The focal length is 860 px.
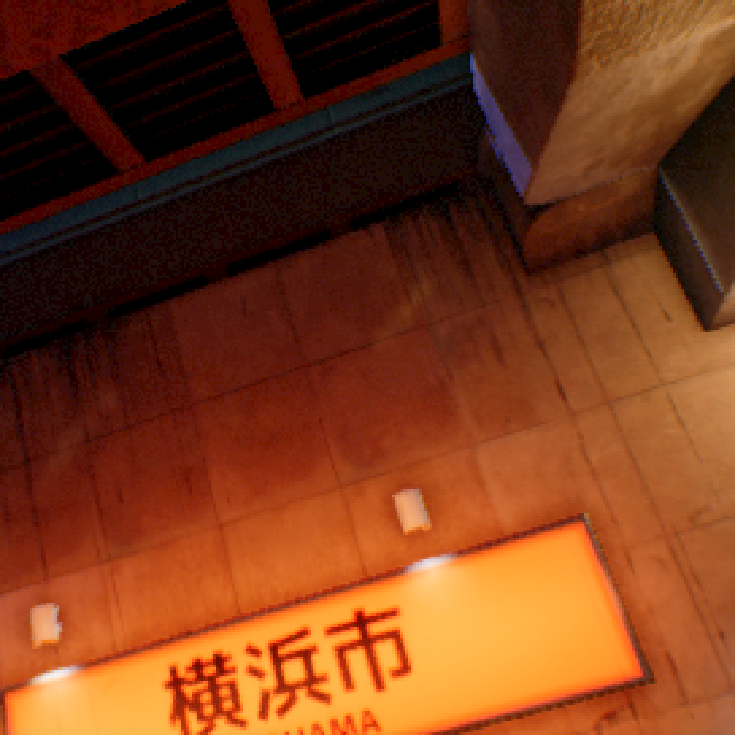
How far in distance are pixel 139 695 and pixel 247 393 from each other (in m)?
3.62

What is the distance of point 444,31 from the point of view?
27.8 ft

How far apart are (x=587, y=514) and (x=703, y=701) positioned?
1986 millimetres

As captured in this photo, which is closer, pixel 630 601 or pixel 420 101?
pixel 630 601

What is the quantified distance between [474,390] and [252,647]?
373 centimetres

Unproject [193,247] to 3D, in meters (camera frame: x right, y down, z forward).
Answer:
(-2.34, -1.58, 11.18)

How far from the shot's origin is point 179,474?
10159 millimetres

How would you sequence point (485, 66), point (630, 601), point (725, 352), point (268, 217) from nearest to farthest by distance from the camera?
point (485, 66), point (630, 601), point (725, 352), point (268, 217)

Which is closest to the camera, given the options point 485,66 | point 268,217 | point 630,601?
point 485,66

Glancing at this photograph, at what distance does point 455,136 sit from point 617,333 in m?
3.24

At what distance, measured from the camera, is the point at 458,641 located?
896 cm

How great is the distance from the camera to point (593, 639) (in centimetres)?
879

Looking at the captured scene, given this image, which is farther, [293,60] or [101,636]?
[101,636]

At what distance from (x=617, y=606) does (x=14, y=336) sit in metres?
8.05

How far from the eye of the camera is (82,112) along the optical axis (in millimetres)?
7705

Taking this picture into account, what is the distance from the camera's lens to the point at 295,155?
11.4m

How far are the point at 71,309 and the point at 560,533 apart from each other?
672 cm

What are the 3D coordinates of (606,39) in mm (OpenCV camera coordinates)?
(1426, -2011, 5508)

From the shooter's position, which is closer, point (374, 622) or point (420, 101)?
point (374, 622)

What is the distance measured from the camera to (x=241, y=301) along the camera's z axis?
10746mm

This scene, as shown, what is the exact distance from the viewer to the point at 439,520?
9.55 metres

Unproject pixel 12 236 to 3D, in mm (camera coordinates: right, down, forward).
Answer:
(-5041, -1849, 11665)

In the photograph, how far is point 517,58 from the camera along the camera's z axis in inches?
274
